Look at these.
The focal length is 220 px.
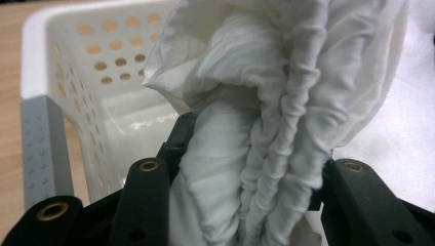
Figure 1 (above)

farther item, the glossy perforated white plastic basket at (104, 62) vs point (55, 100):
The glossy perforated white plastic basket at (104, 62)
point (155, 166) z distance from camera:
0.073 meters
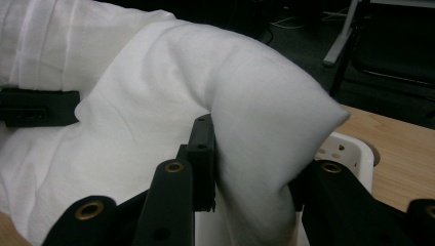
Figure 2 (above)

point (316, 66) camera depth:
1.397 meters
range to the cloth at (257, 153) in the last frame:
0.075 meters
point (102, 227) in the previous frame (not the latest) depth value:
0.062 meters
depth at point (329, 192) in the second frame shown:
0.060 meters
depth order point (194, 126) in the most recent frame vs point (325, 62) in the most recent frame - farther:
Point (325, 62) in the most recent frame
